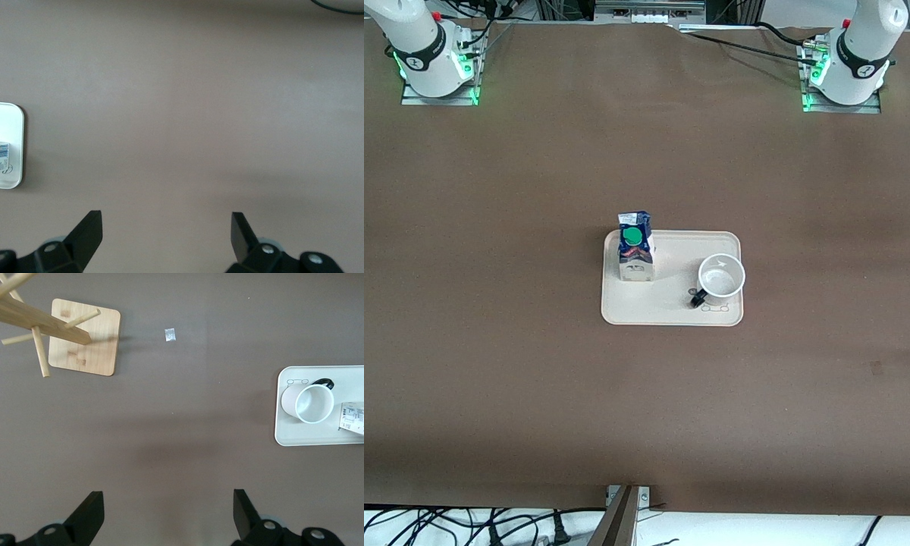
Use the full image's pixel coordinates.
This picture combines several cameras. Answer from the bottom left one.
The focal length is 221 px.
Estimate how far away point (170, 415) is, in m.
0.589
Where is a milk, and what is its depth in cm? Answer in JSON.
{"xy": [352, 415], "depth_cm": 60.6}
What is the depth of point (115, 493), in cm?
62.2
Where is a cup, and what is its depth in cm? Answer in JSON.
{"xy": [307, 403], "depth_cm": 60.3}
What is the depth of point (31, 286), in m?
0.518
